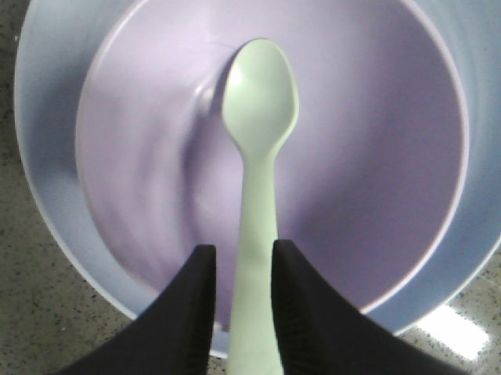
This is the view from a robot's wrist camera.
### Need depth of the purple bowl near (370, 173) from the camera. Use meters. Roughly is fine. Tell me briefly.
About 0.17m.

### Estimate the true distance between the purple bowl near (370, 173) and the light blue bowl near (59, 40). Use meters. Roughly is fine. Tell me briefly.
~0.14m

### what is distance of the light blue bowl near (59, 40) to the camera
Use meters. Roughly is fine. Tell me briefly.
0.16m, roughly.

